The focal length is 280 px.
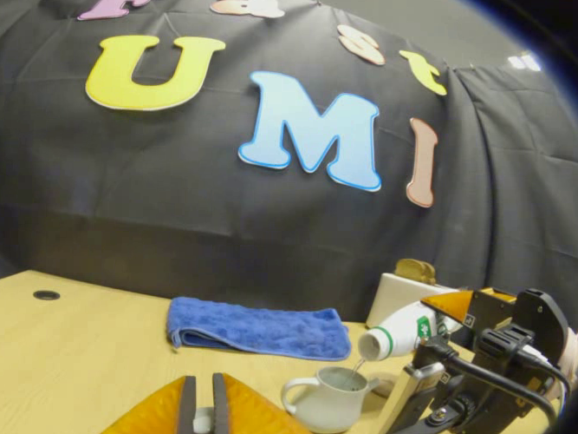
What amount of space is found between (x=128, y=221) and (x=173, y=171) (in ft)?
0.57

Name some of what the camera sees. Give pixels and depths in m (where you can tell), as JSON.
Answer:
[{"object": "white box", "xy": [400, 291], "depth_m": 0.682}, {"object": "folded blue towel", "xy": [258, 330], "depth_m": 0.465}, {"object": "bottle", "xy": [402, 337]}]

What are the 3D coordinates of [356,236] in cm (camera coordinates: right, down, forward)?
(19.0, 5.5, 76.4)

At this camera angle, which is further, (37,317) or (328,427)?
(37,317)

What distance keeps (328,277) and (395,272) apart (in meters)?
0.20

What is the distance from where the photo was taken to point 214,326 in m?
0.43

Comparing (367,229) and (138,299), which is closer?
(138,299)

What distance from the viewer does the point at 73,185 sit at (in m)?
0.51

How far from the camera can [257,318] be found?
539mm

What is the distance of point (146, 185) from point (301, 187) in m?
0.38

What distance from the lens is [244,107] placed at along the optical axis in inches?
26.93

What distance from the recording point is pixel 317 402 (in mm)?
232

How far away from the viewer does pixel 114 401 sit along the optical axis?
7.31 inches

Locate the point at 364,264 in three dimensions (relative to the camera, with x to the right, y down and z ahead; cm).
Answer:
(22.1, 14.2, 77.4)

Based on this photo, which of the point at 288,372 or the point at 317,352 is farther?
the point at 317,352

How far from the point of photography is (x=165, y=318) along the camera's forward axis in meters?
0.48

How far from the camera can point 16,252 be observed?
45.8 cm

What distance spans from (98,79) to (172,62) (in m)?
0.20
